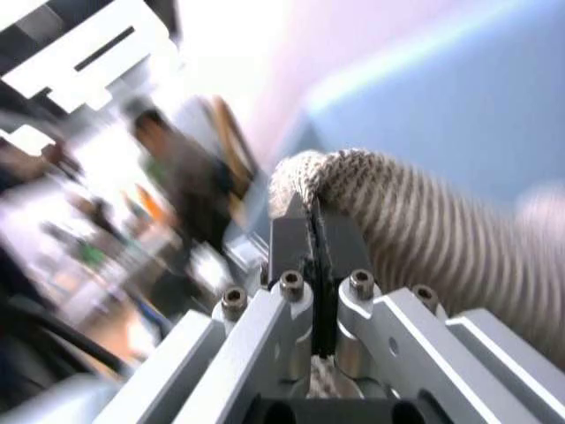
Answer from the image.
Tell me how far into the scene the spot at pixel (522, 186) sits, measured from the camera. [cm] 56.2 cm
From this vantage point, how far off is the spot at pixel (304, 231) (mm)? 116 mm
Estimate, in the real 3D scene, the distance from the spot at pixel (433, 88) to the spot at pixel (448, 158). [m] 0.135 m
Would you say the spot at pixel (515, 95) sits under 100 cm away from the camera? yes
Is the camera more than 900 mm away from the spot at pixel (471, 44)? no
